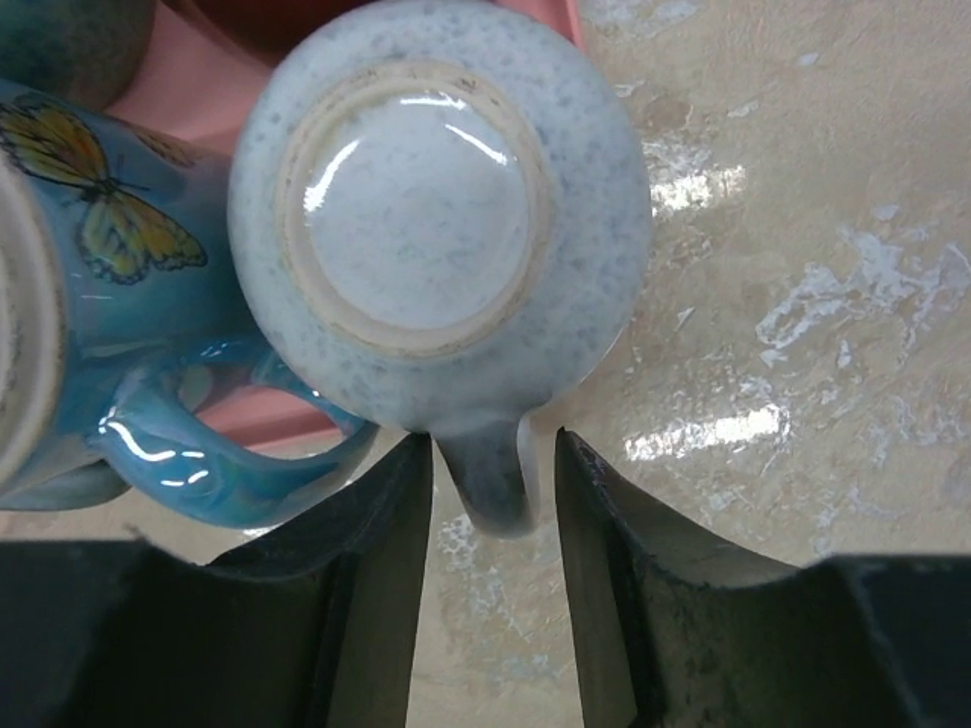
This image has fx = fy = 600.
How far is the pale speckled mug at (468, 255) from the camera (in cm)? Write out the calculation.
Actual size ≈ 8.5 cm
Edges: (238, 148), (622, 327)
Size in the image = √((622 - 238)² + (327 - 148)²) = 424 px
Distance = focal length × actual size / size in the image = 600 × 8.5 / 424 = 12.0 cm
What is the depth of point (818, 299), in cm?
19.3
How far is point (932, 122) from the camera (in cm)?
18.0
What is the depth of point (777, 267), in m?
0.192
